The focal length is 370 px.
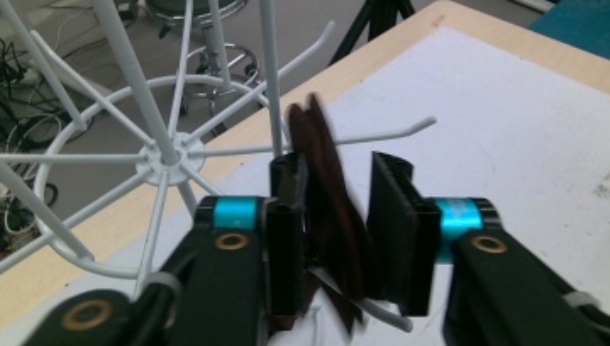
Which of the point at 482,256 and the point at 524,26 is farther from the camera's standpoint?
the point at 524,26

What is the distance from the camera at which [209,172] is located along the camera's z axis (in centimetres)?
40.7

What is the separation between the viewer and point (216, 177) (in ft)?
1.32

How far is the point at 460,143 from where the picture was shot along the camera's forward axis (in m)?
0.42

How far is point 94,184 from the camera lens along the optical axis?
141.8cm

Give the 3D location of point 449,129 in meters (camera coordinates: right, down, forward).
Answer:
(0.171, -0.051, 0.433)

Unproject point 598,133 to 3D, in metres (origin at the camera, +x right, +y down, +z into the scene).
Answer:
(0.338, -0.046, 0.422)

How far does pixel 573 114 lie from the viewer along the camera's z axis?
44.2 centimetres

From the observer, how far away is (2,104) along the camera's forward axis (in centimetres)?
137.6

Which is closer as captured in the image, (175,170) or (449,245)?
(449,245)

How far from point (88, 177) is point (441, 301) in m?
1.49

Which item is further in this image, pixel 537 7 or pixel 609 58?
pixel 537 7

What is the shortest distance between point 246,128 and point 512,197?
310mm

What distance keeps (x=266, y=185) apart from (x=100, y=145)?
138.0cm

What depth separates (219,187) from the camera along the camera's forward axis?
1.284 ft

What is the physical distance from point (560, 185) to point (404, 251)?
1.258 feet

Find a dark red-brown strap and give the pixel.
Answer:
[327,209]

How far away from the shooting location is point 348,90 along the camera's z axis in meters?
0.48
